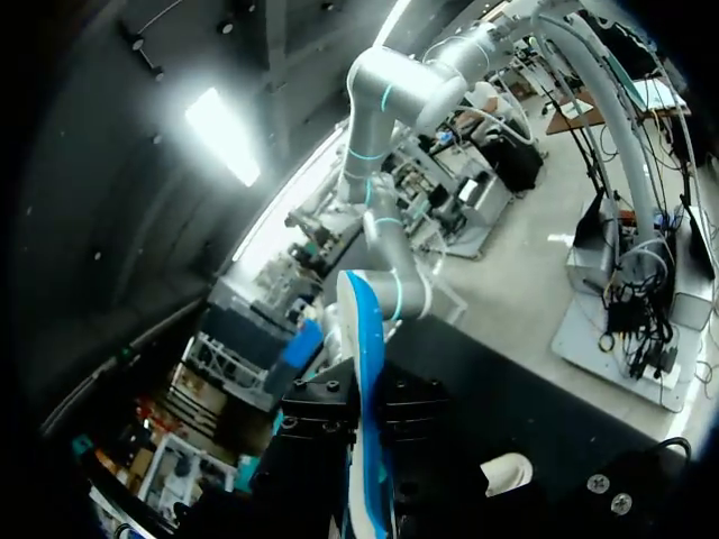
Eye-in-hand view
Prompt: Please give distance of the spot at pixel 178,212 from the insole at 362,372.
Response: 3675 millimeters.

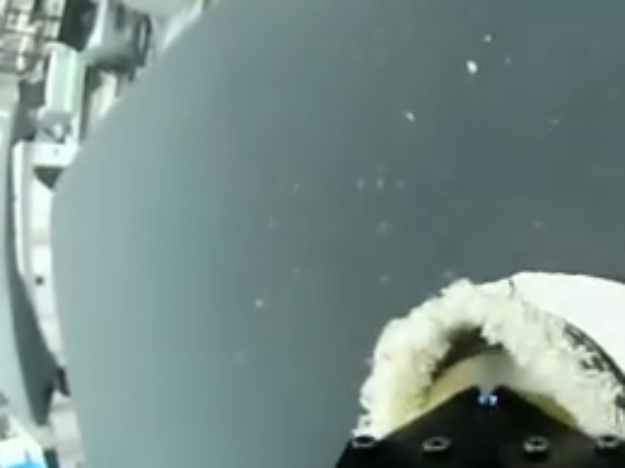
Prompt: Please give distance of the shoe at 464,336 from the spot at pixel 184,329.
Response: 211 millimeters.

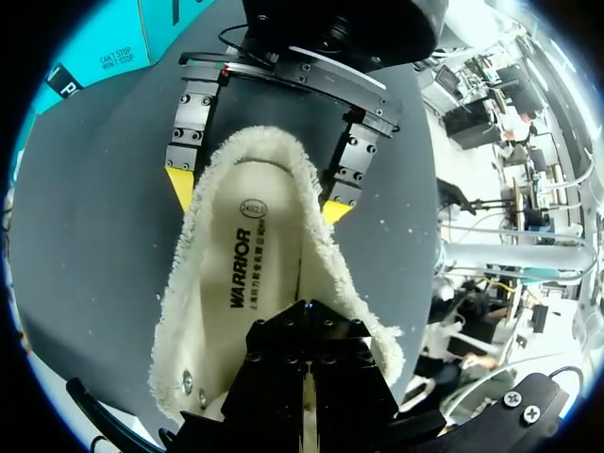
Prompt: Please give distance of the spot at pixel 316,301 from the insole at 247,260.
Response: 47 millimeters.

